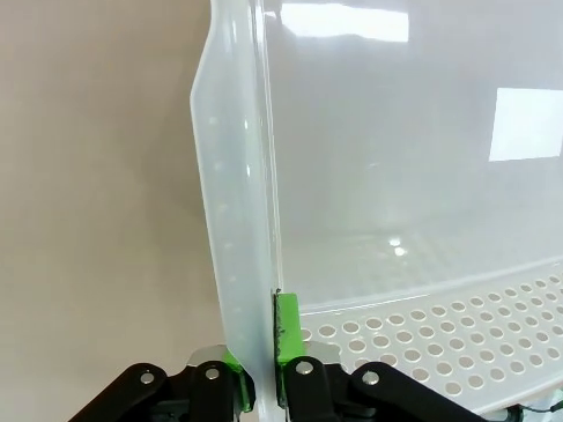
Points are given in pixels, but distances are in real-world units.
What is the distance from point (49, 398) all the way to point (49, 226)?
0.160m

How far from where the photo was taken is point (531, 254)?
238 millimetres

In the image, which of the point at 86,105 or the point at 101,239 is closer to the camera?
the point at 86,105

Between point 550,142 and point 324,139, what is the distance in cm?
13.7

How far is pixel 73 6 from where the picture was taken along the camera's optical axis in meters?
0.153

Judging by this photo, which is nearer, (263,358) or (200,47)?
(263,358)

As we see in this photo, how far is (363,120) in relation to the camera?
18.9 cm

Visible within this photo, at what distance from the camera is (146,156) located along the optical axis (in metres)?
0.190

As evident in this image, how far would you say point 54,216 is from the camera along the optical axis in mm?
198

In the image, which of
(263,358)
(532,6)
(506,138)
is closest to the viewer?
(263,358)

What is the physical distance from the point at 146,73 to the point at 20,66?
2.50 inches

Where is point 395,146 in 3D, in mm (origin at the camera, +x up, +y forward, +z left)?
(31, 197, -56)

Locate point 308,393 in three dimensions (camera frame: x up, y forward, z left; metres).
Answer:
(-0.043, 0.093, -0.007)

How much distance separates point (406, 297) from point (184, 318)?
128 millimetres

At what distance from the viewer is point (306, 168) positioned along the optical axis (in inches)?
7.76

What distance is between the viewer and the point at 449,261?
0.754ft

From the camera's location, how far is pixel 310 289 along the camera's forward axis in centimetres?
22.6

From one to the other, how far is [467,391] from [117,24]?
0.743ft

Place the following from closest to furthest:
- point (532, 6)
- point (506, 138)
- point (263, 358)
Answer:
1. point (263, 358)
2. point (532, 6)
3. point (506, 138)

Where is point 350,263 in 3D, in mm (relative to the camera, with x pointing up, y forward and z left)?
(-28, 223, -38)

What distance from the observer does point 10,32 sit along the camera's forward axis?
6.02 inches

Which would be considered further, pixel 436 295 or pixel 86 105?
pixel 436 295

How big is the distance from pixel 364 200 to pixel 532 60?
0.389 ft
